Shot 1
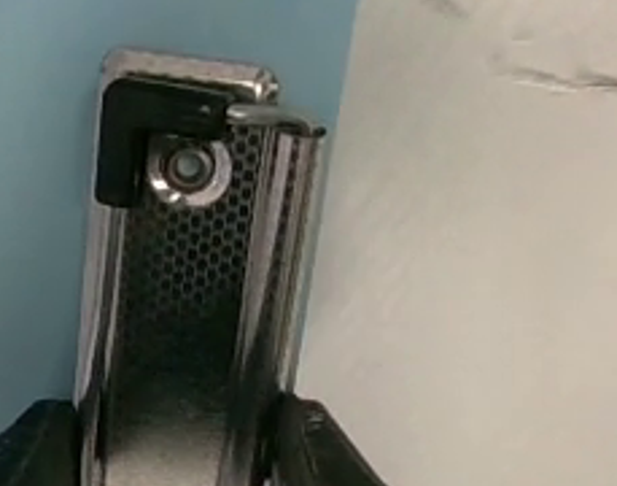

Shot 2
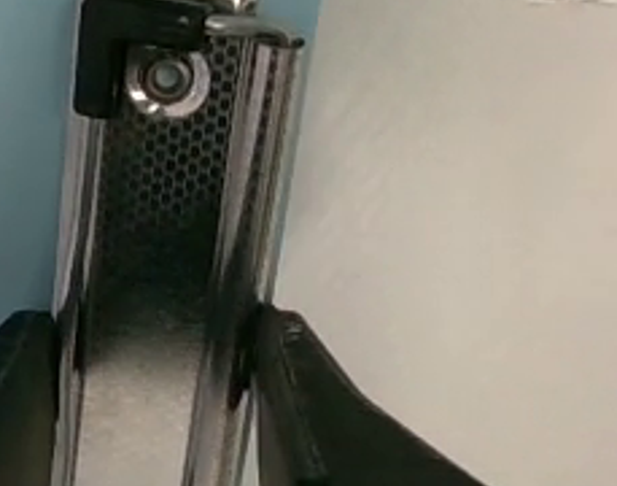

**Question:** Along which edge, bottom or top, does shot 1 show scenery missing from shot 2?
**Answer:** Top.

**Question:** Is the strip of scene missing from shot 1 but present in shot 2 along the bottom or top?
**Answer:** Bottom.

